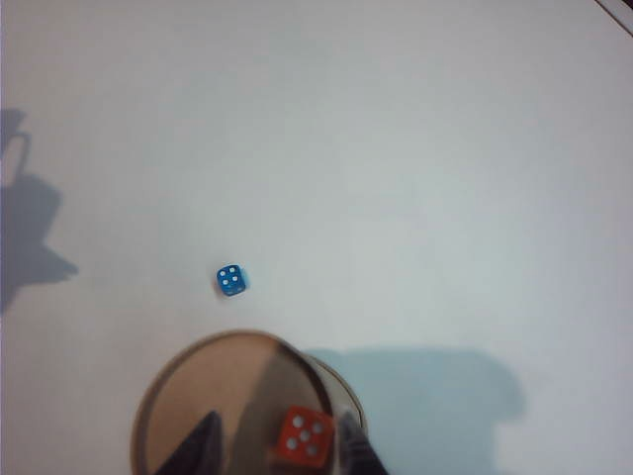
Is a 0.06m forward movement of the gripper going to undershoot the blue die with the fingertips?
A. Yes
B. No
A. Yes
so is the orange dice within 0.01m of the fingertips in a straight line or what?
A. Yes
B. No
B. No
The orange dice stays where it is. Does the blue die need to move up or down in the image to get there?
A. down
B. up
A. down
